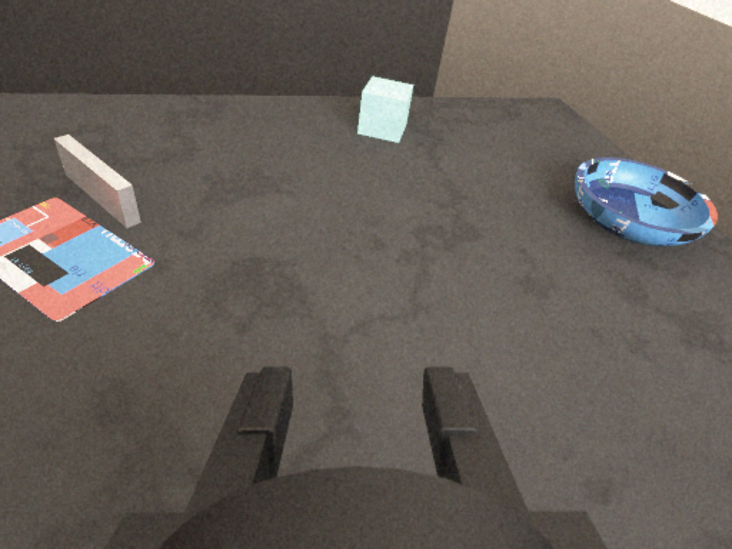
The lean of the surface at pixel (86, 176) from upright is 1 deg.
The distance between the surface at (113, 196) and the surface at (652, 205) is 348 mm.
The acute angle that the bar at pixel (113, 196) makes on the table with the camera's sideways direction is 41 deg.
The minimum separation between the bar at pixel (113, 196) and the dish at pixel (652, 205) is 271 mm.
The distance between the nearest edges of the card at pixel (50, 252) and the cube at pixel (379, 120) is 197 mm.
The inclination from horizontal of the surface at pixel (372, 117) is 90 deg.
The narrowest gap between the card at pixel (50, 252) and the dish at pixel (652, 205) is 262 mm.
